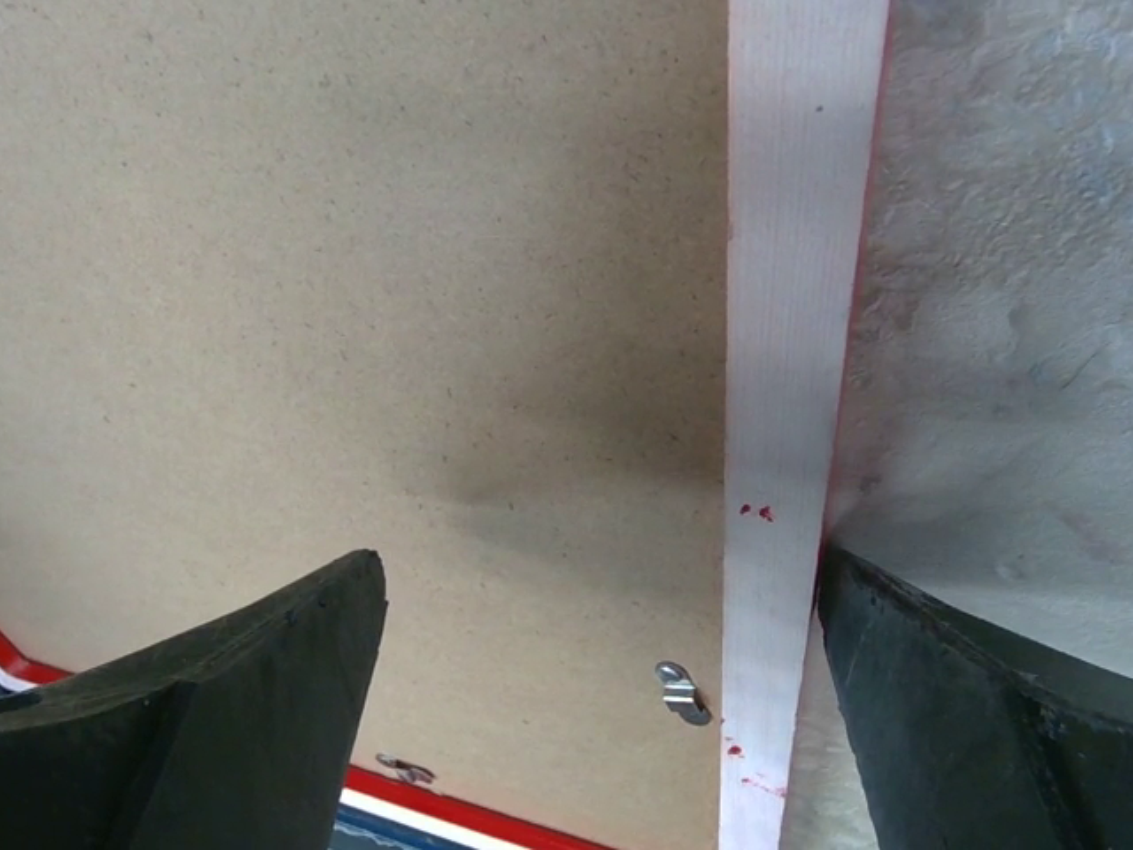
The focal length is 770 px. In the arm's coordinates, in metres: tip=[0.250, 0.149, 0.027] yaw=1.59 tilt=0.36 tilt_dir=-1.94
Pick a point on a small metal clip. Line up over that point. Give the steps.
Small metal clip: at (680, 691)
Spot straight below the gripper: (622, 523)
Error right in the image: about 0.016 m
Error up in the image: about -0.055 m
Image right, in the arm's axes = (cos(yaw), sin(yaw)) = (cos(1.59), sin(1.59)) = (-0.019, 1.000)
Image up, in the arm's axes = (-sin(yaw), cos(yaw)) = (-1.000, -0.019)
Move = error right * image right + error up * image up = 0.016 * (-0.019, 1.000) + (-0.055) * (-1.000, -0.019) = (0.055, 0.017) m
Goal = tip + move = (0.250, 0.149) + (0.055, 0.017) = (0.305, 0.166) m
Distance to move = sqrt(0.055^2 + 0.017^2) = 0.058 m
Lined up before the move (within 0.02 m)? 0.058 >= 0.02, so no
